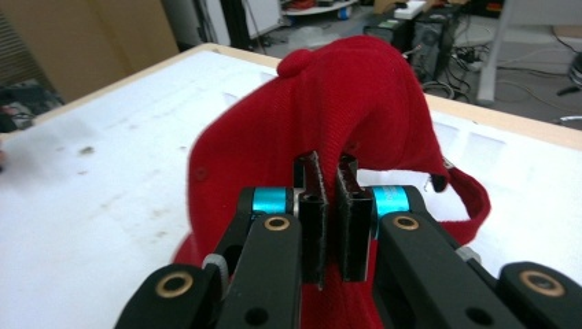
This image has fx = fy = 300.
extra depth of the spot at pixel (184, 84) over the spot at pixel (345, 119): 18.5 inches
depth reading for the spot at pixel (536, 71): 66.2 inches
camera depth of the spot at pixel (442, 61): 66.6 inches
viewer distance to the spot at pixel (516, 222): 10.2 inches
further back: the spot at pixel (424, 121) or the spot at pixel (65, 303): The spot at pixel (65, 303)
